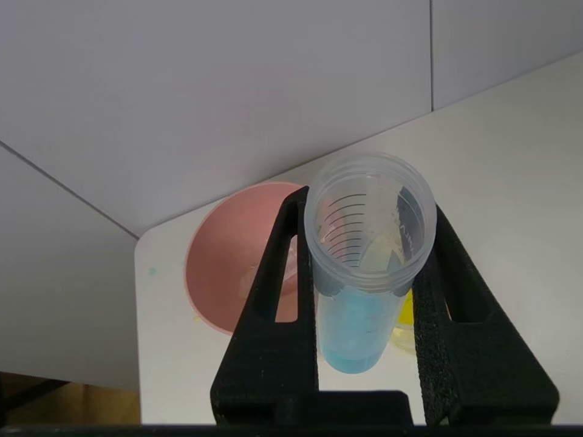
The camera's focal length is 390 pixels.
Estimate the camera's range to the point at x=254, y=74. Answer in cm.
About 35.8 cm.
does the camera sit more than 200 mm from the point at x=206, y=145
Yes.
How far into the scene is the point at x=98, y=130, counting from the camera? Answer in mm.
Its depth is about 364 mm.
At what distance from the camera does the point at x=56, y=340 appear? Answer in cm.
Somewhere near 68.6 cm.
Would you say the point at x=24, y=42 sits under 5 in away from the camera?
No.
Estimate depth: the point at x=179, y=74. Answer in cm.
Its depth is about 34.0 cm.
